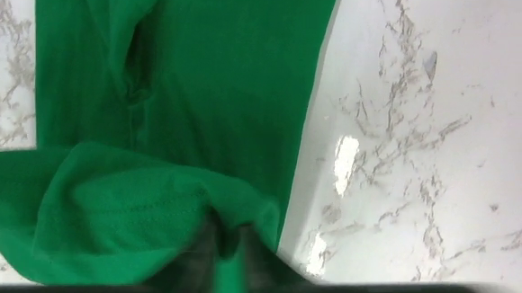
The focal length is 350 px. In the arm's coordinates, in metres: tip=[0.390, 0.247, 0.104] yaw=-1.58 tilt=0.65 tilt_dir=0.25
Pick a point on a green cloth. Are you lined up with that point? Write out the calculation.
Green cloth: pixel (176, 63)
Where the gripper would land if lowered vertically: (227, 223)
Error right in the image ≈ -0.047 m
Error up in the image ≈ 0.071 m
Image right, in the arm's axes = (cos(yaw), sin(yaw)) = (cos(-1.58), sin(-1.58)) = (-0.009, -1.000)
Image up, in the arm's axes = (-sin(yaw), cos(yaw)) = (1.000, -0.009)
Move = error right · image right + error up · image up = -0.047 · (-0.009, -1.000) + 0.071 · (1.000, -0.009) = (0.071, 0.046) m
Target = tip + move = (0.390, 0.247) + (0.071, 0.046) = (0.461, 0.293) m
Length of the move = √(0.071² + 0.046²) = 0.085 m
Lined up (within 0.02 m)? 0.085 ≥ 0.02, so no
